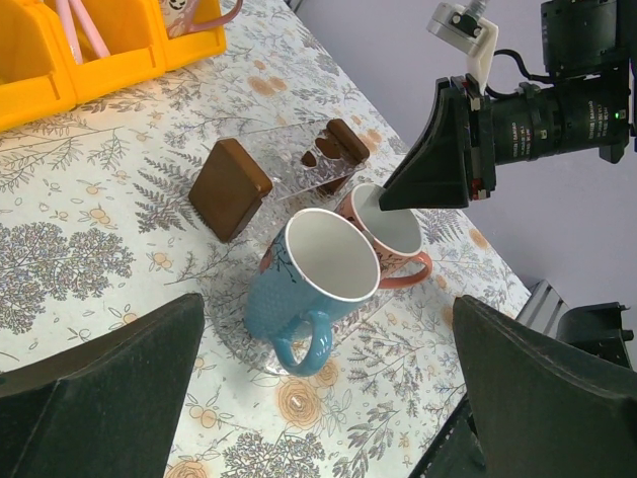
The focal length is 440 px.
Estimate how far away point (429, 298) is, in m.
0.545
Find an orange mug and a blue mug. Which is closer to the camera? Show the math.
Orange mug: at (388, 227), depth ≈ 41.5 cm
Blue mug: at (340, 283), depth ≈ 35.1 cm
Comparison: 35.1 < 41.5
Answer: blue mug
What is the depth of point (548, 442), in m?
0.084
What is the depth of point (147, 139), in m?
0.429
